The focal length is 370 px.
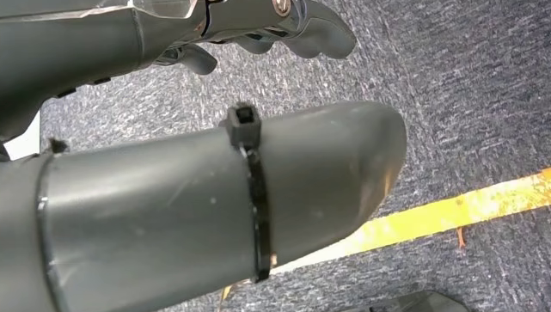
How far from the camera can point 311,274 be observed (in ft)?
2.117

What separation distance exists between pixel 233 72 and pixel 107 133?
0.414m

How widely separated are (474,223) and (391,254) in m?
0.129

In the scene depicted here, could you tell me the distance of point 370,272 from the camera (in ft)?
1.977

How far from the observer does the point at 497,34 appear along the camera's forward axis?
579mm

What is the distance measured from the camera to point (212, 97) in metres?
0.824

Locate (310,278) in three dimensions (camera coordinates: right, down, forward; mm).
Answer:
(59, 209, 645)

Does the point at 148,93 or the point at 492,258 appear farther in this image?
the point at 148,93

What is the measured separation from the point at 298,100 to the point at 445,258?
368 mm

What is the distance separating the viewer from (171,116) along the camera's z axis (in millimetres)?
872

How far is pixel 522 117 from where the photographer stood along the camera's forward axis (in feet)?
1.788

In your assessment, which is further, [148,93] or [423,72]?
[148,93]

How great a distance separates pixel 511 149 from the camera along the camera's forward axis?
545mm

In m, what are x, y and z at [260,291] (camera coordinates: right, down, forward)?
(-0.029, 0.249, 0.685)

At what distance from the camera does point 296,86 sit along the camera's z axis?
28.72 inches

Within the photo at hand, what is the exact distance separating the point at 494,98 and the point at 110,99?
35.26 inches

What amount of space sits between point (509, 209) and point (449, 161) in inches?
4.01

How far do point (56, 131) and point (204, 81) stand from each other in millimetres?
565

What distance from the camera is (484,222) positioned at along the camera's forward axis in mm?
543

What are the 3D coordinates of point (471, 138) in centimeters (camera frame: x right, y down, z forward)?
(29.5, -2.6, 57.0)

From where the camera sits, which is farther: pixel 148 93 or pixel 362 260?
pixel 148 93
